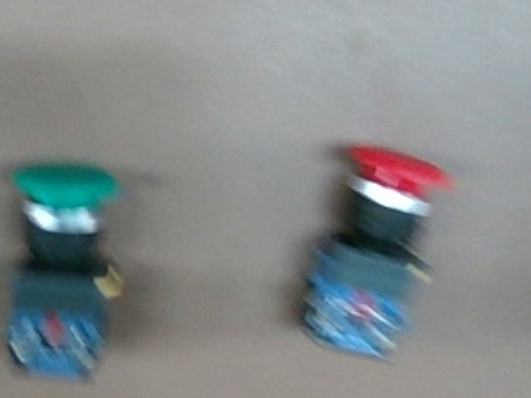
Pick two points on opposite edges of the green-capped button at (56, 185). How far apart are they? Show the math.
True span ≈ 3.6 cm
Edge pixels: (16, 185), (116, 185)
Span in pixels = 116 - 16 = 100 px
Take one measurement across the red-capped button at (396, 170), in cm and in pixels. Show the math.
True span ≈ 3.7 cm
Edge pixels: (352, 156), (446, 187)
Span in pixels = √((446 - 352)² + (187 - 156)²) = 99 px
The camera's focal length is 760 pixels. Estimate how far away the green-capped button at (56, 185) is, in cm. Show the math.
Distance = focal length × true span / span in pixels = 760 × 3.6 / 100 = 27.4 cm
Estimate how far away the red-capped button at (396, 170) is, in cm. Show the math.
Distance = focal length × true span / span in pixels = 760 × 3.7 / 99 = 28.4 cm
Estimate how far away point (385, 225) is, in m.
0.283
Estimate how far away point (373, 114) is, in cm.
29.9
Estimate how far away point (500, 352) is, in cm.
32.6
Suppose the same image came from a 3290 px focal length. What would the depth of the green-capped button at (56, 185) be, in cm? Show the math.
Distance = focal length × true span / span in pixels = 3290 × 3.6 / 100 = 118.4 cm
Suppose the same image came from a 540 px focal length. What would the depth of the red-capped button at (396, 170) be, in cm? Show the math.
Distance = focal length × true span / span in pixels = 540 × 3.7 / 99 = 20.2 cm
